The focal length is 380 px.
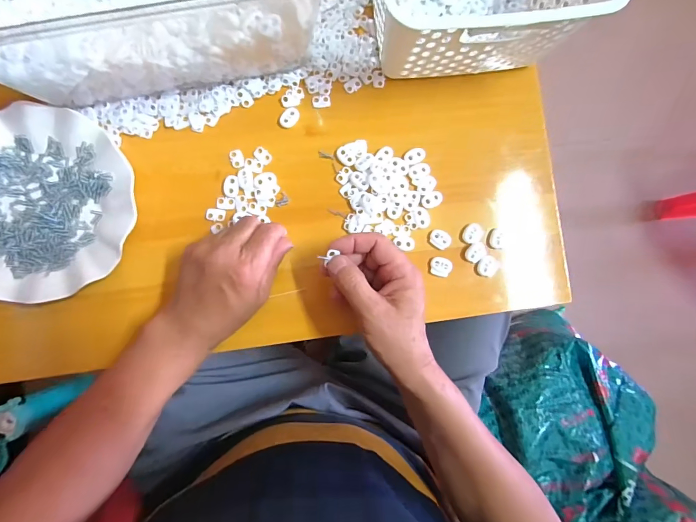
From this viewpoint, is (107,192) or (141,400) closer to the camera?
(141,400)

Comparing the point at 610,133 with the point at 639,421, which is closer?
the point at 639,421

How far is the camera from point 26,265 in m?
0.357

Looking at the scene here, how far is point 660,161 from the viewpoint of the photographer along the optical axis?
1082 millimetres

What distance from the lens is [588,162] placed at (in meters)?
1.344

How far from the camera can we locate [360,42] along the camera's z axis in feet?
1.306

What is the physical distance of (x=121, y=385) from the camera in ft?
1.018

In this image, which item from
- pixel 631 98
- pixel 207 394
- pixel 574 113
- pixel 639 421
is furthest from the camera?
pixel 574 113

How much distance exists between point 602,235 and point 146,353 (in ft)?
5.149

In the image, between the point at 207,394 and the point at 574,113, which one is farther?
the point at 574,113

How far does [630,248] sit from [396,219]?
130.9 centimetres

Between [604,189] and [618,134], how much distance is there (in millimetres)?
189

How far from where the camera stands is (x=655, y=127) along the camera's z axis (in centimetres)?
110.3

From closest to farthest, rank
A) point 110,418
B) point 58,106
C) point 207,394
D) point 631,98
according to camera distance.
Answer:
point 110,418
point 58,106
point 207,394
point 631,98

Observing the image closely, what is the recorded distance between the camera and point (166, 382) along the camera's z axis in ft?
1.051

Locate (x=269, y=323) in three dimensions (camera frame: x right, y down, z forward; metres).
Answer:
(-0.082, 0.065, 0.392)

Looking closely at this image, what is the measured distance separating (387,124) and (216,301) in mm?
255

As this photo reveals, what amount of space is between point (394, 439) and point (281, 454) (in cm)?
13.5

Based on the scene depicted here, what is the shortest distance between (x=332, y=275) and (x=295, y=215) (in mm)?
92

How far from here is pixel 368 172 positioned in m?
0.391

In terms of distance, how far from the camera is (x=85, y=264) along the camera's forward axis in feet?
1.166

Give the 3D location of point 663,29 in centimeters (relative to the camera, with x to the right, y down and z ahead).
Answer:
(91.5, -67.2, 109.0)

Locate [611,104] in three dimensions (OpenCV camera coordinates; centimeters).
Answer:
(85.8, -51.0, 122.3)
